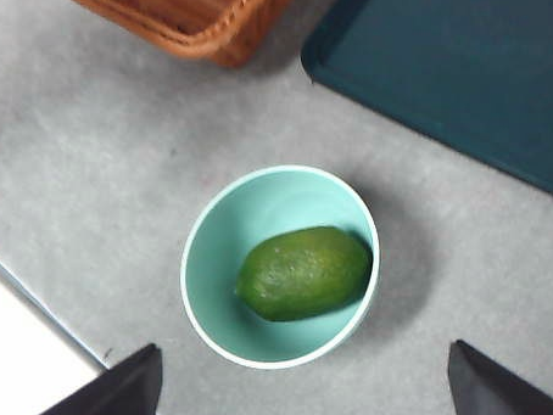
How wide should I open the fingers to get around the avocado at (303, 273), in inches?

Around 2.1 in, I'd say.

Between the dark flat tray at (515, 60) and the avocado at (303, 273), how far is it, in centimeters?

Just about 20.4 cm.

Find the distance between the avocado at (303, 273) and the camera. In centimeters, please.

The avocado at (303, 273) sits about 30.9 cm away.

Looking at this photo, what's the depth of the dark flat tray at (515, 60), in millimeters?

Depth: 365 mm.

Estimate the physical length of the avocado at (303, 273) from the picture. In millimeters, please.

It's 83 mm long.

